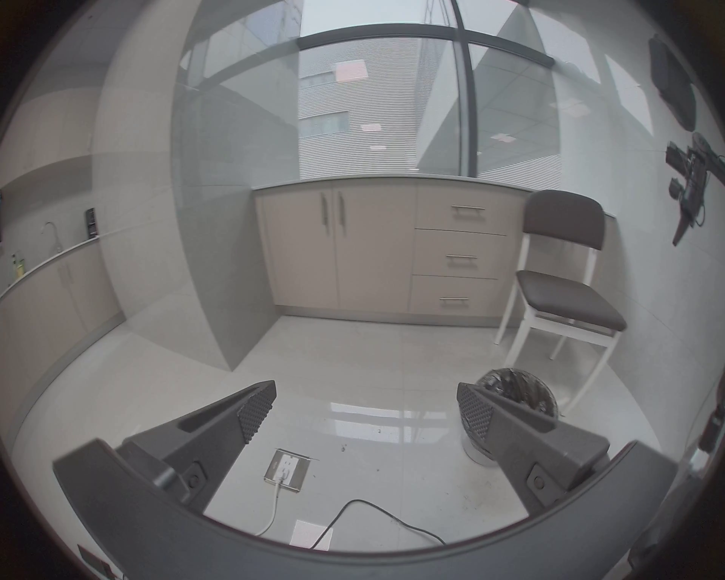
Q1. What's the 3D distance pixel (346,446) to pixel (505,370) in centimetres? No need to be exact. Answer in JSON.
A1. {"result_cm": 54}

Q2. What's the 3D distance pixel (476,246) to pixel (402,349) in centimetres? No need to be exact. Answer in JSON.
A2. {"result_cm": 61}

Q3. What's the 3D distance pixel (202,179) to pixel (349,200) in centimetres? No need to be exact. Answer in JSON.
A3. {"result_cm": 61}

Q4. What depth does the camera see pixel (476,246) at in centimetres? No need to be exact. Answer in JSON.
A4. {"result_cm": 82}

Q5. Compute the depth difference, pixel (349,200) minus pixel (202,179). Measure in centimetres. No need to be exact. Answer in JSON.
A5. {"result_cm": 28}

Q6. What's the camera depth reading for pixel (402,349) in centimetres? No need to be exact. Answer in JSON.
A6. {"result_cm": 94}

